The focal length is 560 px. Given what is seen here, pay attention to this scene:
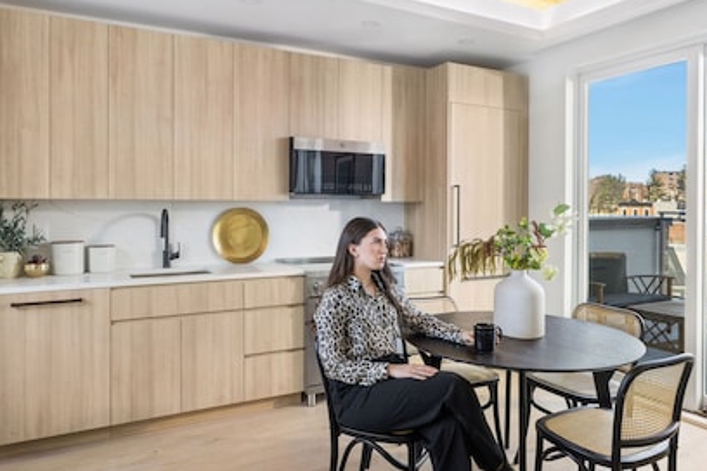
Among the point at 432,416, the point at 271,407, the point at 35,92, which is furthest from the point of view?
the point at 271,407

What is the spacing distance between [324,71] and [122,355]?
92.3 inches

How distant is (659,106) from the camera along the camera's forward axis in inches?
150

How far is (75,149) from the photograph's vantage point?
3.30 meters

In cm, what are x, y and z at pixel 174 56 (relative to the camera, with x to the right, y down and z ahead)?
(-113, -113, 353)

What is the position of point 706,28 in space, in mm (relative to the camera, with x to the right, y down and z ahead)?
(2119, -1245, 3333)

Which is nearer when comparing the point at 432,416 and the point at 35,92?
the point at 432,416

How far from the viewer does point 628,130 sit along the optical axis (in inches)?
159

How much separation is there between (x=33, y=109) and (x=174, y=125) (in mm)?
774

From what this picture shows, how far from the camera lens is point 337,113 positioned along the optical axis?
4132mm

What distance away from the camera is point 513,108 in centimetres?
459

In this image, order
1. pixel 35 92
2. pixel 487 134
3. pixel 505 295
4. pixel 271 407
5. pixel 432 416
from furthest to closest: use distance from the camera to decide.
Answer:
pixel 487 134 > pixel 271 407 > pixel 35 92 > pixel 505 295 > pixel 432 416

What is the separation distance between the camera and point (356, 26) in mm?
3804

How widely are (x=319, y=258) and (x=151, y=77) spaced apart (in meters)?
1.82

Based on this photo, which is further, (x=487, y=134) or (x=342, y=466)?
(x=487, y=134)

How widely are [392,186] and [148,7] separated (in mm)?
2117

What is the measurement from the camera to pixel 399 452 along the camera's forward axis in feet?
9.99

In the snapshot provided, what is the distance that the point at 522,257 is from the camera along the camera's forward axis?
244 centimetres

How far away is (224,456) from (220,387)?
0.54 meters

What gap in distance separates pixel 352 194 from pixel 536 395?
76.8 inches

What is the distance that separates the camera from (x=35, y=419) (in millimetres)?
3016

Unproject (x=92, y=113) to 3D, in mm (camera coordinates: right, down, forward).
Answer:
(-1546, -725, 3324)
